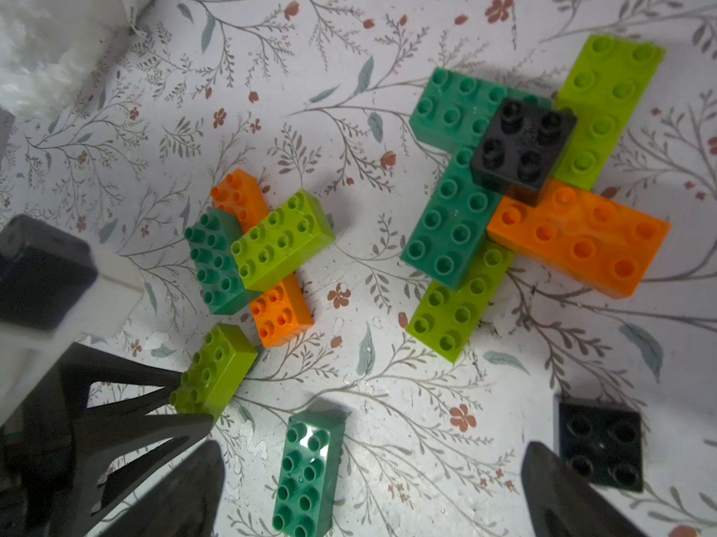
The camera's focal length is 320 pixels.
* **the lime green brick at (x=293, y=235) L/R of the jaws:** left
* **vertical error from the gripper's centerline to the orange brick at (x=582, y=235), wrist view (m; count up as positive):** +0.042
* **required vertical gripper shift to the black square at (x=515, y=156), wrist frame (m; use signs: + is up):** +0.071
* **jaw tips to the black square at (x=515, y=156) forward along the gripper's pointing direction (m):** 0.083
